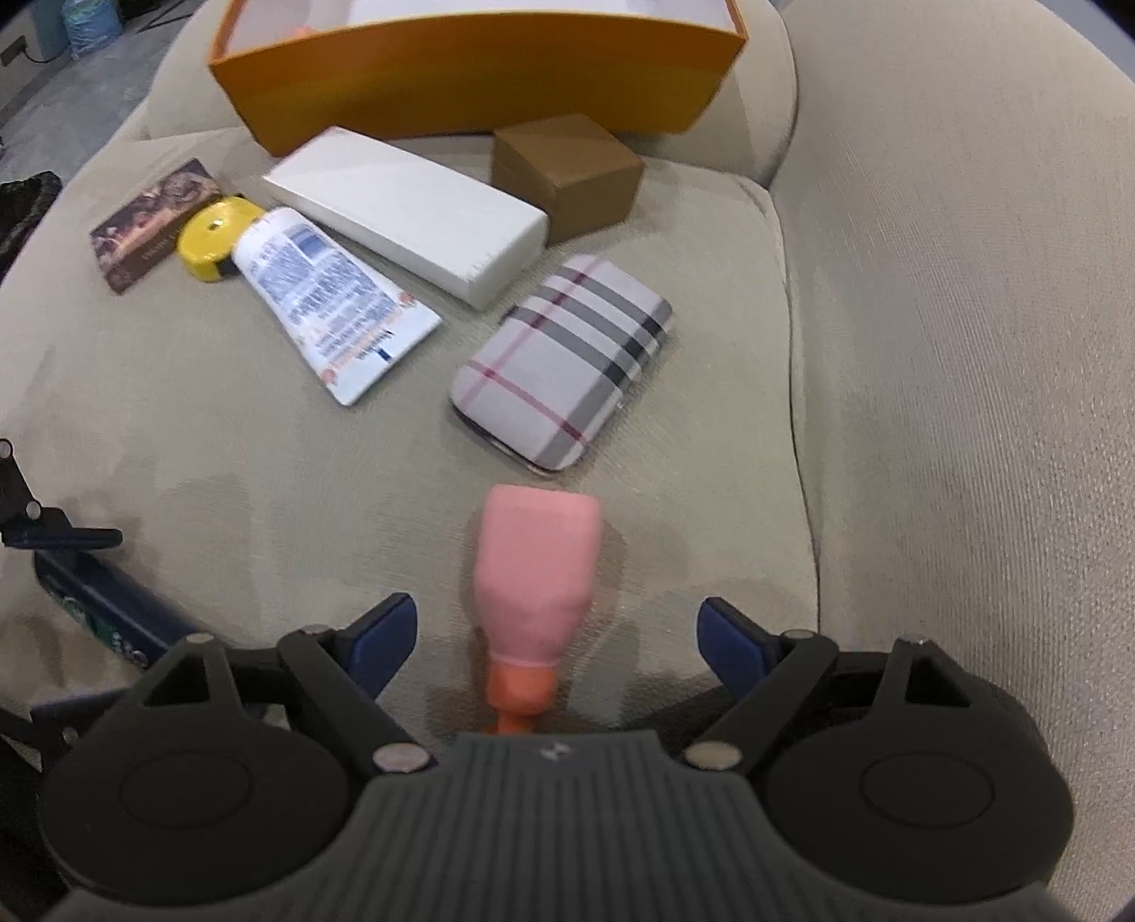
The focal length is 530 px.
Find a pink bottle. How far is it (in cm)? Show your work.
Pixel: (538, 567)
Opposite edges: (478, 605), (582, 619)
Size in pixels = √((582 − 478)² + (619 − 605)²) = 105 px
Actual size ≈ 3.4 cm
Depth = focal length × actual size / size in pixels = 530 × 3.4 / 105 = 17.2 cm
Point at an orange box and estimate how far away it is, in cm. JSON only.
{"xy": [462, 85], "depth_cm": 22.5}
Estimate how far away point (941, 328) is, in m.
0.183
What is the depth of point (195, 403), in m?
0.195
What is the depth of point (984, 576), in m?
0.148
